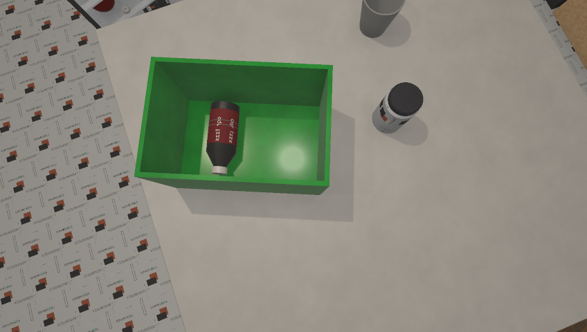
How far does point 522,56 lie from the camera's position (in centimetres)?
68.7

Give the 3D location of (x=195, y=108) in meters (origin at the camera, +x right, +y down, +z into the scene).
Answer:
(-0.213, -0.124, 0.663)

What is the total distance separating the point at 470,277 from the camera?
605mm

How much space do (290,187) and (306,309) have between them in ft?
0.844

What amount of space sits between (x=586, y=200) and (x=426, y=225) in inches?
13.34

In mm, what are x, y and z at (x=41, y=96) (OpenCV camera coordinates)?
(-1324, -365, 1603)

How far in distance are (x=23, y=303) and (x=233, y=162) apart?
1526 mm

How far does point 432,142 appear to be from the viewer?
0.653 metres

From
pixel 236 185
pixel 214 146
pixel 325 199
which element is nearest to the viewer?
pixel 236 185

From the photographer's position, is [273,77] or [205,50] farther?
[205,50]

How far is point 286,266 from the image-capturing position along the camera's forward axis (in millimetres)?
609

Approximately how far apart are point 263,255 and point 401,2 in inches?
22.95

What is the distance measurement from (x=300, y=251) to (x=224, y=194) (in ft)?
0.641

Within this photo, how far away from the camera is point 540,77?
0.678m

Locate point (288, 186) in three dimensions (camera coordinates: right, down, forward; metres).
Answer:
(-0.008, 0.033, 0.497)

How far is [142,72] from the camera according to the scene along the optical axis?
68.2 centimetres

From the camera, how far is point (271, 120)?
659 millimetres

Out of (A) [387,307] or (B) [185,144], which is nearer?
(A) [387,307]

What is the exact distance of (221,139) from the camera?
59.1 cm

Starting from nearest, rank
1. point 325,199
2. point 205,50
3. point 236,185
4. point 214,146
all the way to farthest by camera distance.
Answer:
point 236,185
point 214,146
point 325,199
point 205,50

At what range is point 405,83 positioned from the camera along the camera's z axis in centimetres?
54.6

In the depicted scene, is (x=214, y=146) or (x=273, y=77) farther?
(x=214, y=146)

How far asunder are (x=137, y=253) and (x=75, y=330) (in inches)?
16.75
